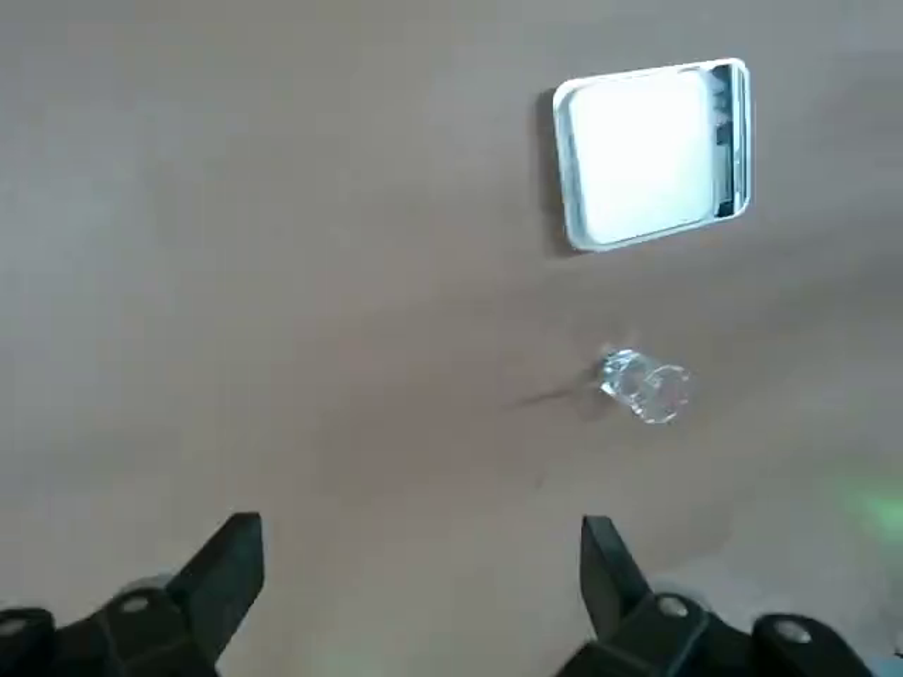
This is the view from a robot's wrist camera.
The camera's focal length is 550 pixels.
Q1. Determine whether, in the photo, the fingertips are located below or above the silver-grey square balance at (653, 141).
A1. below

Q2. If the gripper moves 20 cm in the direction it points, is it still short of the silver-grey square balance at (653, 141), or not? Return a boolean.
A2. true

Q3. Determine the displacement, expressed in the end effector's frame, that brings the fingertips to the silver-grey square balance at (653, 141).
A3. right by 18.0 cm; up by 19.0 cm; forward by 35.9 cm

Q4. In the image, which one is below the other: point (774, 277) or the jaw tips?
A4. the jaw tips

